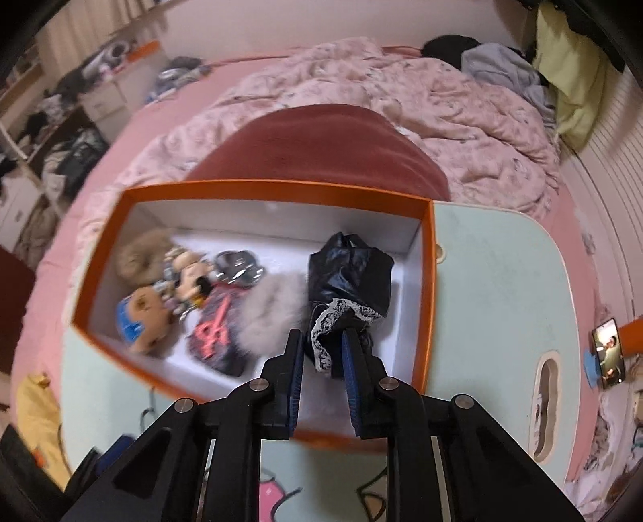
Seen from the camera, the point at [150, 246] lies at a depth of 6.9 inches.
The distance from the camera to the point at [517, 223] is 7.7 inches.
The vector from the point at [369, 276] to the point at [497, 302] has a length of 5.0 inches.
